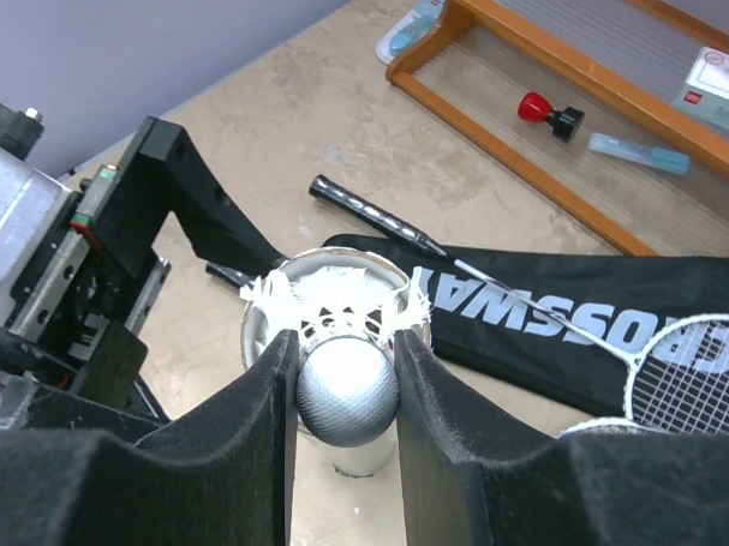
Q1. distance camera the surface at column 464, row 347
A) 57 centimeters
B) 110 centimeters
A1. A) 57 centimeters

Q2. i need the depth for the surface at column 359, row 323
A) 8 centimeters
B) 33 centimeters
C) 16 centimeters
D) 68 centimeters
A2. C) 16 centimeters

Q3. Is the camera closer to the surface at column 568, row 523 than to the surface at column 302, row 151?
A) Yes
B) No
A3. A) Yes

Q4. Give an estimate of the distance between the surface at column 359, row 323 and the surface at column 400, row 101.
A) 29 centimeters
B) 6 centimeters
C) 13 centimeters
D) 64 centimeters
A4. D) 64 centimeters

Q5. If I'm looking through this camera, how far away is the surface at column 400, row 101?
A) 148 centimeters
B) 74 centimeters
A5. B) 74 centimeters

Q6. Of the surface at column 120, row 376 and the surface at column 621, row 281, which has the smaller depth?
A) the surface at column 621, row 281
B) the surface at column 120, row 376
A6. B) the surface at column 120, row 376

